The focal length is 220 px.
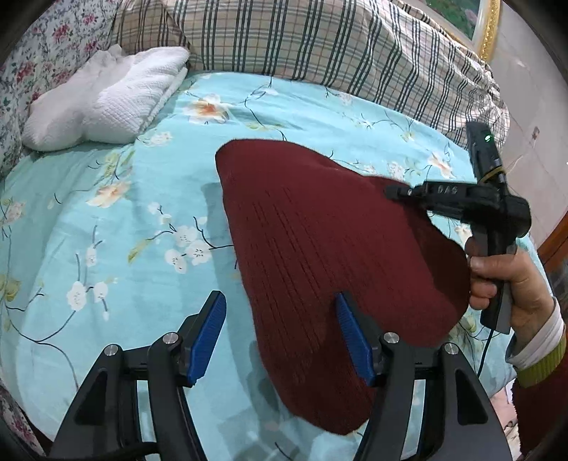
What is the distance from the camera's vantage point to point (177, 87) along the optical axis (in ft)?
1.21

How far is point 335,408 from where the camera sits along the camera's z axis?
0.09 m

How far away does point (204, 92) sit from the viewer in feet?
1.21

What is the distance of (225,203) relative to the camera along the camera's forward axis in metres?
0.18

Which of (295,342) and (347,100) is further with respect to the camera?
(347,100)

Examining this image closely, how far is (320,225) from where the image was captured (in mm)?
143

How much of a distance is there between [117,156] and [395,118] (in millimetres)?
646

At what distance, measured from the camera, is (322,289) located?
11.8cm

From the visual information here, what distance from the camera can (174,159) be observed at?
0.26m

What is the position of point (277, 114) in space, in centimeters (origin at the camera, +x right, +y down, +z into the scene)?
(-0.4, -24.1, 37.9)

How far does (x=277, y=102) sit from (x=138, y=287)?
433mm

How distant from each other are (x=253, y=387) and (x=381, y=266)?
124mm

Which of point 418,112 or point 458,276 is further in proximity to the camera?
point 418,112

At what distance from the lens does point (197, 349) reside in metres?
0.07

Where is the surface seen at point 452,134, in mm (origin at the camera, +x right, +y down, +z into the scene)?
(612, -364, 527)

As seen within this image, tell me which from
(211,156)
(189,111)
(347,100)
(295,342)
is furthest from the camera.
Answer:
(347,100)

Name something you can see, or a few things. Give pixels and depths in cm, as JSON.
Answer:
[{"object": "bed sheet", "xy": [124, 213], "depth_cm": 19.1}]

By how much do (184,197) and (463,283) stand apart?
1.014 ft
